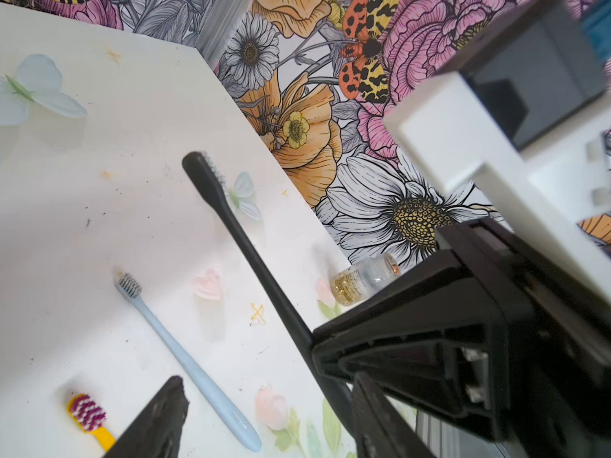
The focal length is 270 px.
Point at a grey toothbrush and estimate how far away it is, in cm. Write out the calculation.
Location: (128, 287)
Edge pixels: (120, 276), (259, 451)
Span in the image = sqrt((259 - 120)^2 + (451 - 276)^2) = 223 px
Actual span: about 18.8 cm
Distance from the camera = focal length * actual span / span in the image = 270 * 18.8 / 223 = 22.8 cm
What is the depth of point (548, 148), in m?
0.077
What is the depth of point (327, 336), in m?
0.143
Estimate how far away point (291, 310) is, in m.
0.140
